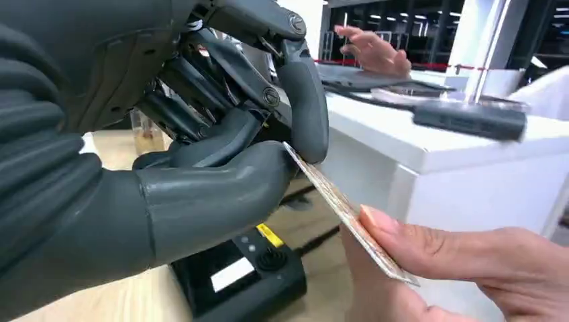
**Please estimate how far the spot at pixel x=215, y=299 lies from the spot at pixel x=226, y=255. I need it in millimeters. Answer in JSON.**
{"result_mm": 62}

**What's the camera's distance to the spot at pixel x=339, y=276, in millimeters? Answer in JSON.**
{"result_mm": 403}

**Where along the depth axis is the spot at pixel x=221, y=293, counting from the camera, in millimeters? Answer in JSON.**
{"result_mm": 317}

**How far into the scene is the spot at pixel x=238, y=258, counting from the camera, in millimeters? Answer in JSON.**
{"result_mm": 358}

**Do you think the spot at pixel x=226, y=255 or the spot at pixel x=318, y=263 is closer to the camera? Answer in JSON.**
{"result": "spot at pixel x=226, y=255"}

**please estimate depth for the spot at pixel x=215, y=299
I need it in millimeters. Answer in JSON.**
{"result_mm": 311}

